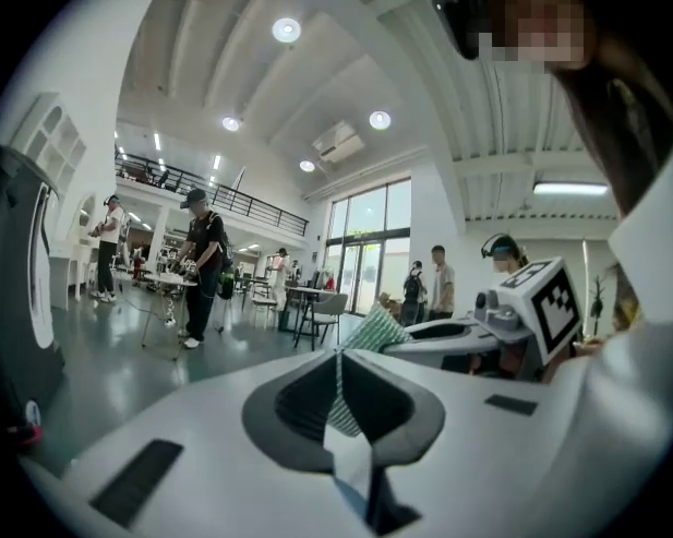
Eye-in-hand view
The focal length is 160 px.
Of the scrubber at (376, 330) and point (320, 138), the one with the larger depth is point (320, 138).
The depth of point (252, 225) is 15.8 ft.
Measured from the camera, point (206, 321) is 4.6 ft away.
